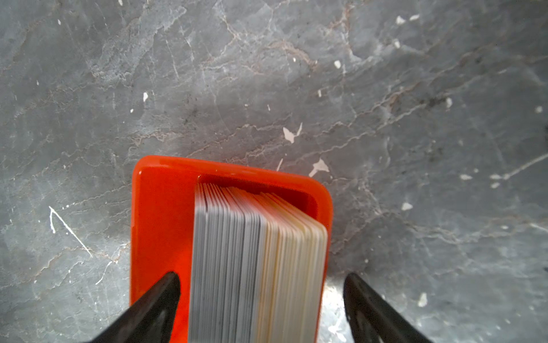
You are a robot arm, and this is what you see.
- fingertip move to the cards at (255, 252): 0.2 cm to the left, 2.8 cm up, 0.9 cm back.
